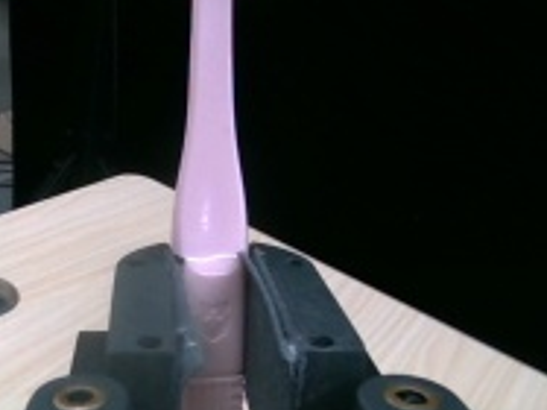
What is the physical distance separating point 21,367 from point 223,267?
303mm

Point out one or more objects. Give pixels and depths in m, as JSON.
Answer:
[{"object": "toothbrush handle", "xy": [209, 200], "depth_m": 0.101}]

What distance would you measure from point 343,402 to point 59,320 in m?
0.36

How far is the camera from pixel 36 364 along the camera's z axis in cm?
35.9

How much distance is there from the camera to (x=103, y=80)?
129.6 cm

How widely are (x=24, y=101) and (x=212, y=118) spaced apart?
52.51 inches

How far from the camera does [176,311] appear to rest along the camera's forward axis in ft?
0.28

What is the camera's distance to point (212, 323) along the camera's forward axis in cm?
9.8

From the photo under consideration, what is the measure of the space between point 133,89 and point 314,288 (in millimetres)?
1239

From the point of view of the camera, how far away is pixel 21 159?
1372 millimetres

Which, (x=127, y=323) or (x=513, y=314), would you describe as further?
(x=513, y=314)

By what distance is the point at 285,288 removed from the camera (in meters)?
0.09

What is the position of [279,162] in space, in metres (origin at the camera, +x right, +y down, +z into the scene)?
(0.005, -0.066, 1.047)

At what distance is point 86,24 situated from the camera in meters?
1.27

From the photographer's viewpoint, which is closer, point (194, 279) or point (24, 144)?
point (194, 279)

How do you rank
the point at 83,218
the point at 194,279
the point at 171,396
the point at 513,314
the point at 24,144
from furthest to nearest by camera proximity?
the point at 24,144, the point at 513,314, the point at 83,218, the point at 194,279, the point at 171,396

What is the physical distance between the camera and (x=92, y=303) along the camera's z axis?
426 mm

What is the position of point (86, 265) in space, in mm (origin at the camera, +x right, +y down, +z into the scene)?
(-143, 45, 468)
